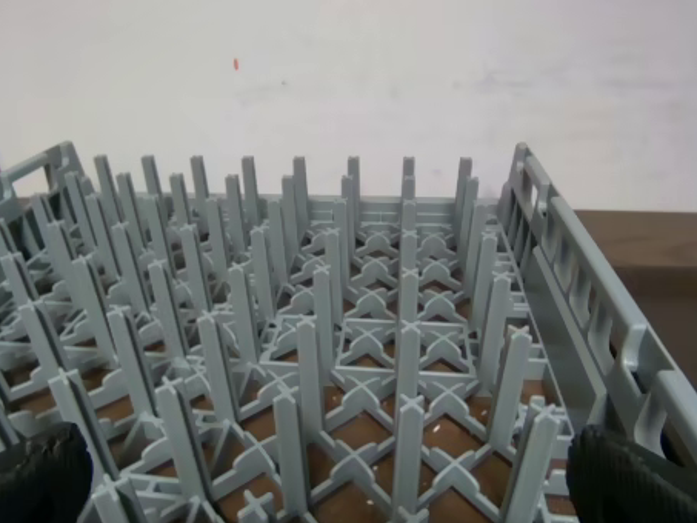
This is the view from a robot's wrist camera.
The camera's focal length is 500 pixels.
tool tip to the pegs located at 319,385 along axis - 15 cm
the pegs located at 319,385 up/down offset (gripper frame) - 10 cm down
